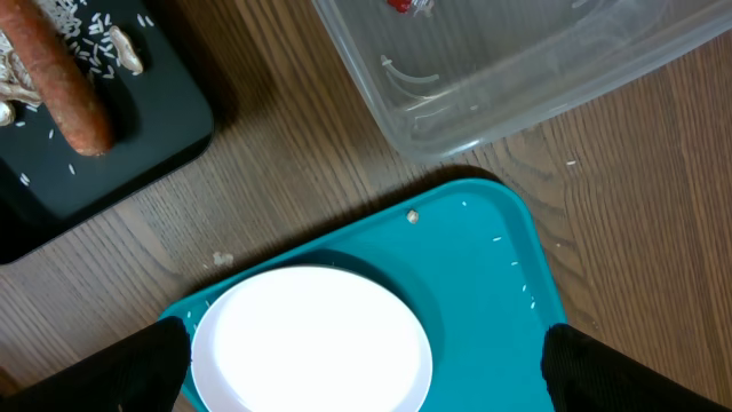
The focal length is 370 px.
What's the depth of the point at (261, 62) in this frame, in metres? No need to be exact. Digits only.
0.24
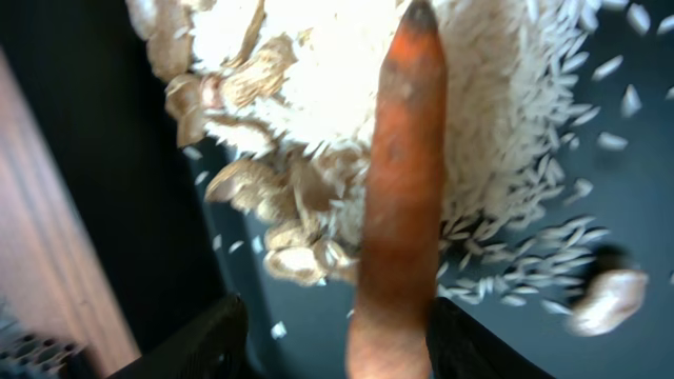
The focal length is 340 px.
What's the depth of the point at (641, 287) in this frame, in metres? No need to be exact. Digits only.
0.09
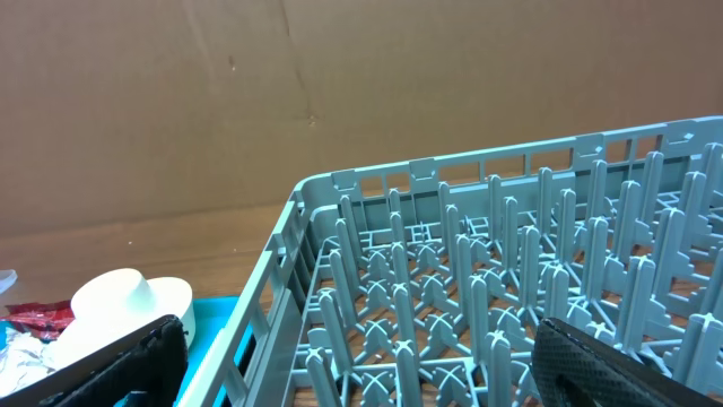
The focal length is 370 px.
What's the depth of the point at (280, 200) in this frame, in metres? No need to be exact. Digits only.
0.66
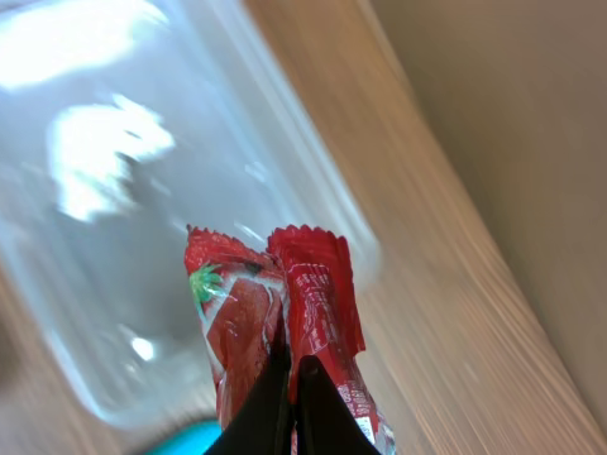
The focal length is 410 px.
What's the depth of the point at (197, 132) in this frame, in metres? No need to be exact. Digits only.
0.35
